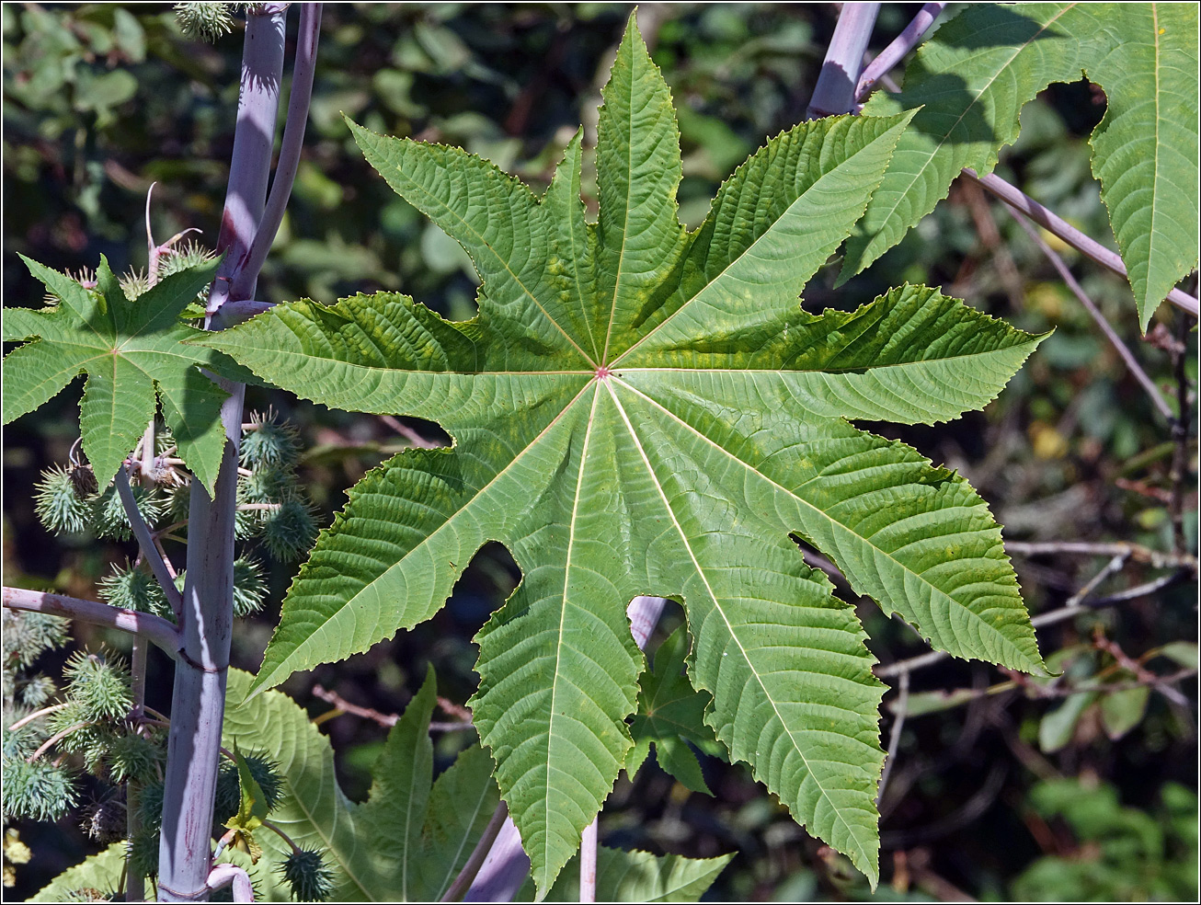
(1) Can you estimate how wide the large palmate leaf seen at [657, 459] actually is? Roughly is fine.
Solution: It measures about 321 mm.
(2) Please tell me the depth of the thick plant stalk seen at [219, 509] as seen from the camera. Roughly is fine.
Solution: It's roughly 583 mm from the lens.
